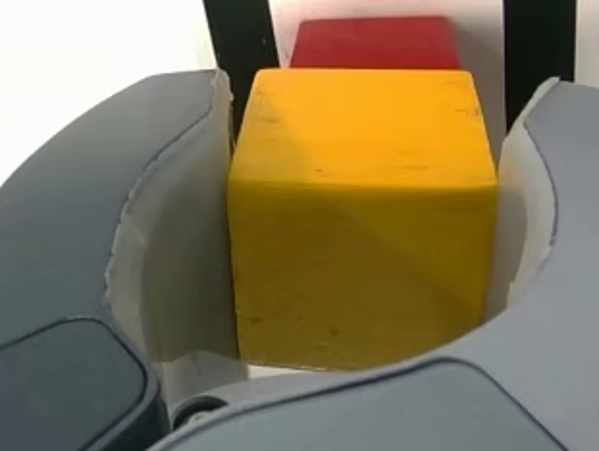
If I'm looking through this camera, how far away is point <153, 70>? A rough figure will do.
22 centimeters
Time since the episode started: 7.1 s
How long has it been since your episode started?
7.1 seconds
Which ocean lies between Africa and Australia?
The Indian Ocean lies between Africa and Australia.
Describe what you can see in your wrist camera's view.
A yellow block sits between the grey fingers of my gripper, with a red object just behind it. The background is white, with two black bands running through it near the top.
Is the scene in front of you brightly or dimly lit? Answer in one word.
Brightly
